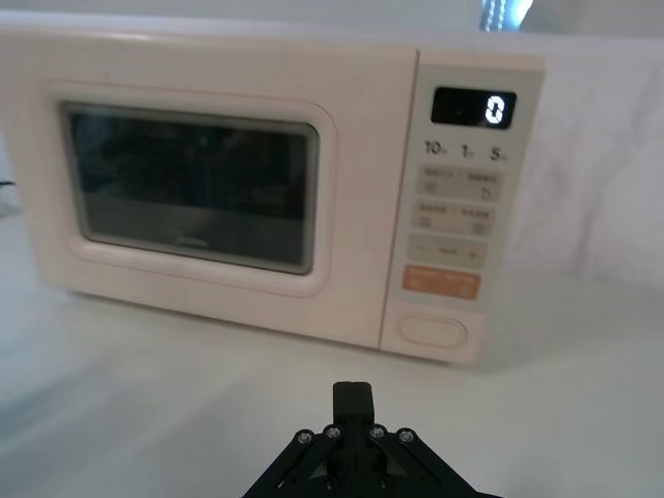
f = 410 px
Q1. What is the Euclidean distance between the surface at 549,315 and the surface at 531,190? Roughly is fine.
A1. Around 214mm, point to point.

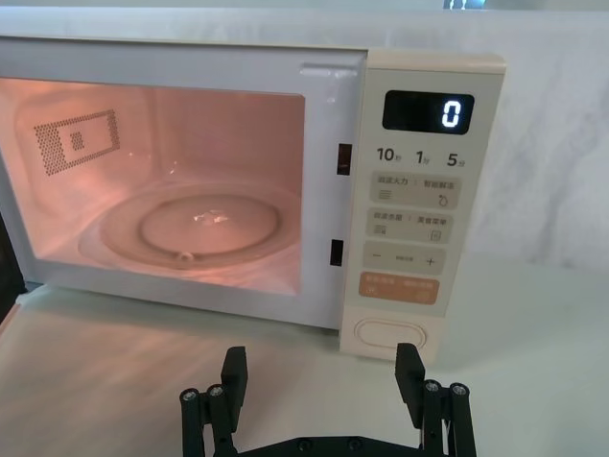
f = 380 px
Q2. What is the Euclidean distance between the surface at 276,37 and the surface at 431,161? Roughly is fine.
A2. Around 418mm, point to point.

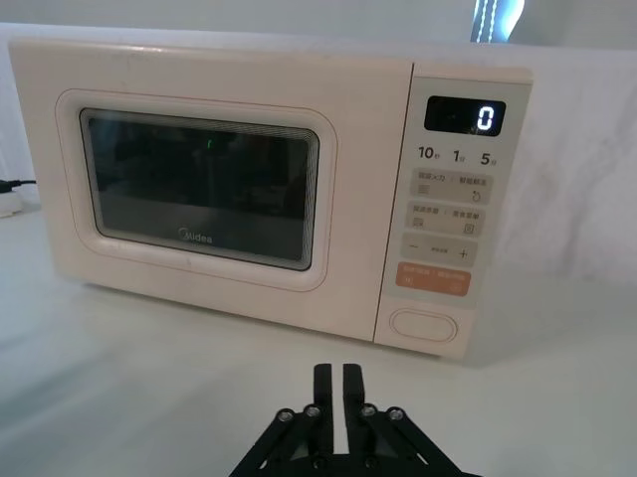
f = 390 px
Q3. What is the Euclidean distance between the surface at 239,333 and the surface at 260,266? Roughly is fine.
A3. Around 79mm, point to point.

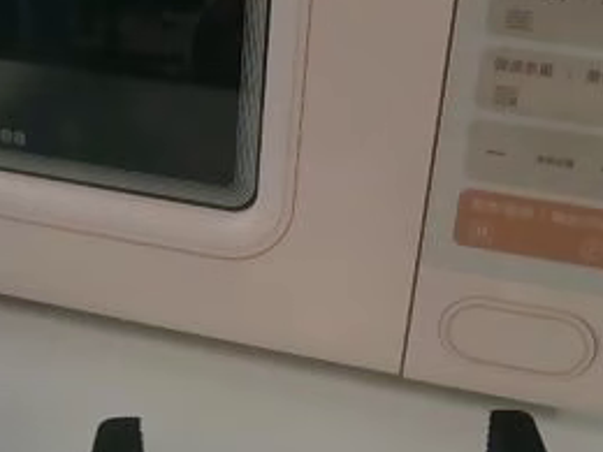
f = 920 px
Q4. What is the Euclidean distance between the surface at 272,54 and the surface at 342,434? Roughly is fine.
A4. Around 161mm, point to point.

